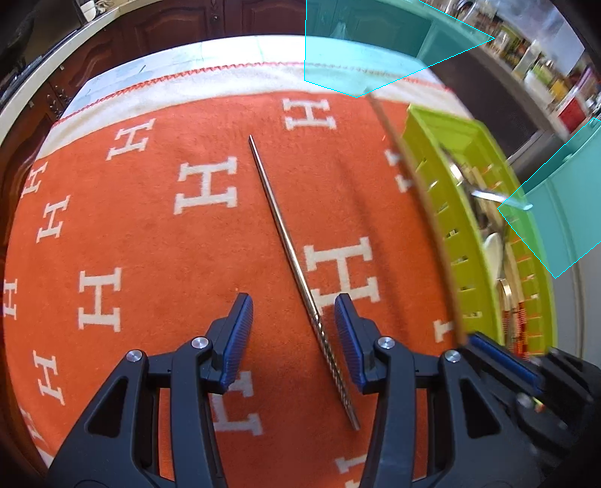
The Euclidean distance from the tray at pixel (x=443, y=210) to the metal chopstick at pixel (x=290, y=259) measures 5 inches.
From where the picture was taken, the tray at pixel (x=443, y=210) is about 6 inches away.
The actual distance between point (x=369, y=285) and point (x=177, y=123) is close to 8 inches.
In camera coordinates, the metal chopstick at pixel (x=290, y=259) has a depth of 6 inches.
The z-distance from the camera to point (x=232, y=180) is 6 inches.
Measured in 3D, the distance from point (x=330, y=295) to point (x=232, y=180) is 4 inches.
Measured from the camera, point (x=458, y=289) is 5 inches away.
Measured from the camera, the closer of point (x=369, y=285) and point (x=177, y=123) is point (x=369, y=285).
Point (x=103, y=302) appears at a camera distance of 5 inches.
